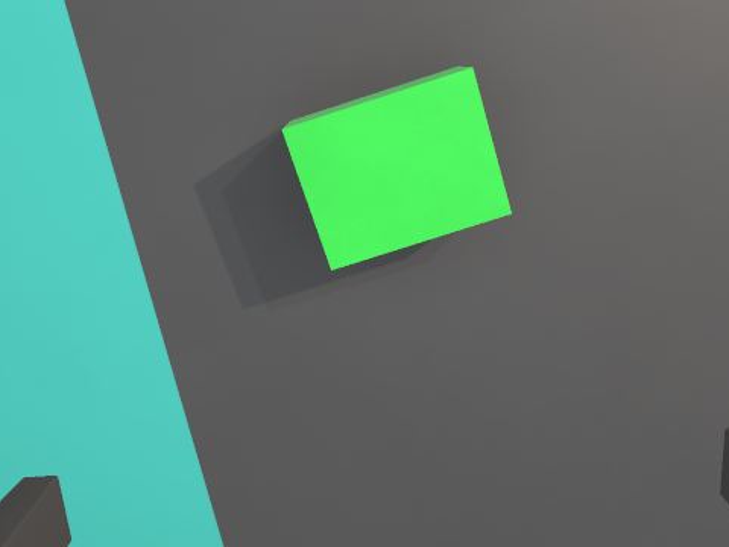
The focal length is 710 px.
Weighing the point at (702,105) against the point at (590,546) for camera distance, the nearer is the point at (702,105).
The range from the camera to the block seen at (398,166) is 259 millimetres.
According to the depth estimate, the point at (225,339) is 319 millimetres from the camera.
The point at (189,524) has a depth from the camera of 346 millimetres.
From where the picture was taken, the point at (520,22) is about 281 millimetres away.
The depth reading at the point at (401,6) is 279 millimetres.
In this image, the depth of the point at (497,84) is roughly 288 millimetres.
